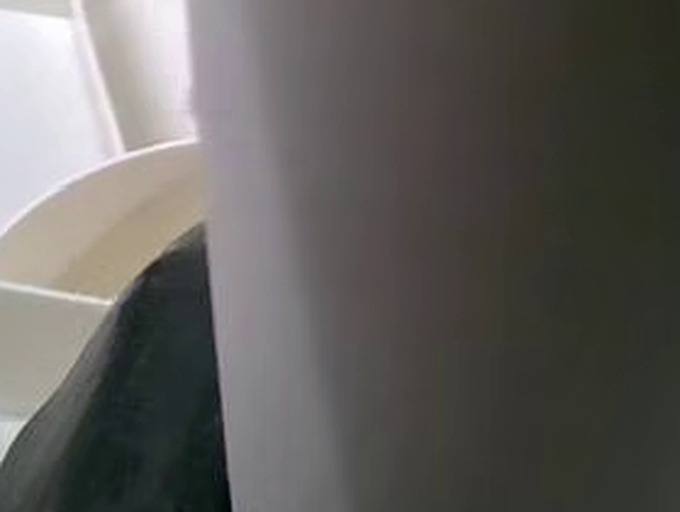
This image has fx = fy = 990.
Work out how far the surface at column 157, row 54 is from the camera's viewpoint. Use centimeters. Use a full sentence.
In camera coordinates, the surface at column 157, row 54 has a depth of 22.1 cm.
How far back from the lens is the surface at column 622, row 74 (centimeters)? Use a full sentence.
The range from the camera to the surface at column 622, row 74 is 4.6 cm.
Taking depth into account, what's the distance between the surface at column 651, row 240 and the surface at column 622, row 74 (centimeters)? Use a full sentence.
Measured point to point, the surface at column 651, row 240 and the surface at column 622, row 74 are 0.9 cm apart.
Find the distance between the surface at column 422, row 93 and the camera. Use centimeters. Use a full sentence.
Along the camera's viewing axis, the surface at column 422, row 93 is 4.9 cm out.
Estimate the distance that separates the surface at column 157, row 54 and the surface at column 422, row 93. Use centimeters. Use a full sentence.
A string stretched from the surface at column 157, row 54 to the surface at column 422, row 93 would measure 18.2 cm.
